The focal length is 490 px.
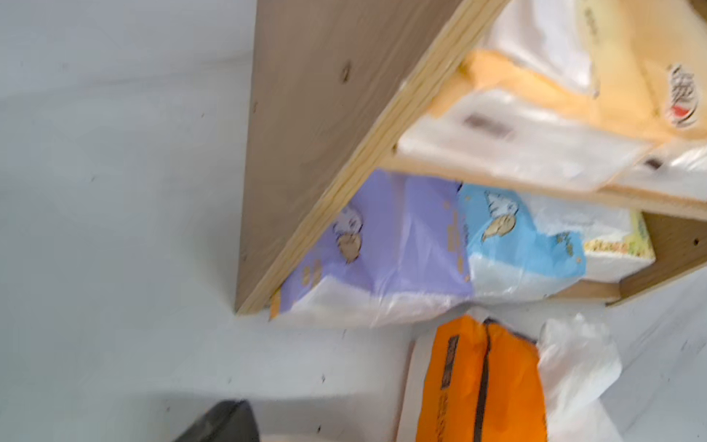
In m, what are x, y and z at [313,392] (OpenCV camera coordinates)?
(-0.019, 0.087, 0.305)

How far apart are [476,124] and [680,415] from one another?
41.5cm

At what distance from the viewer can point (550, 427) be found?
0.838ft

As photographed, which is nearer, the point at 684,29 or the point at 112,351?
the point at 684,29

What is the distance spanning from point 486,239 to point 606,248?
11.1cm

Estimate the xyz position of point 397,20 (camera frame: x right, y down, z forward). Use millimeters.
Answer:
(14, -58, 147)

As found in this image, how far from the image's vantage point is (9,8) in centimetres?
31.7

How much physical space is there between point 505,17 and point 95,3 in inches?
11.86

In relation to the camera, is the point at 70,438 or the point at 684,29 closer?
the point at 684,29

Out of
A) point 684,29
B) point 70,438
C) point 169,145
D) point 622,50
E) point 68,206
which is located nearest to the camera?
point 622,50

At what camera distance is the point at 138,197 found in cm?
30.6

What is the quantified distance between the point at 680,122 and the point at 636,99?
0.105 ft

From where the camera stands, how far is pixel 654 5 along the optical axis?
7.62 inches

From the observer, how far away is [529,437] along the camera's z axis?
24.4cm

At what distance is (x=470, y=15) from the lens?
0.115 m

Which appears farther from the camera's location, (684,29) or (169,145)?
(169,145)

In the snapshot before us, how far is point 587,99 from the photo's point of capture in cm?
14.7

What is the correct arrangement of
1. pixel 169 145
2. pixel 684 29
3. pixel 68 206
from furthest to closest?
pixel 169 145, pixel 68 206, pixel 684 29

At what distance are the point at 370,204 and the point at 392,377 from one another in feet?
0.368

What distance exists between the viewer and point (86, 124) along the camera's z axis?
0.310 m

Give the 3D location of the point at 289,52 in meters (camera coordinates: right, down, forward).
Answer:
(-0.033, -0.087, 0.270)

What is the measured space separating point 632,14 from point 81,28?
32.0 cm

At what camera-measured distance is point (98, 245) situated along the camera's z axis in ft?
0.955
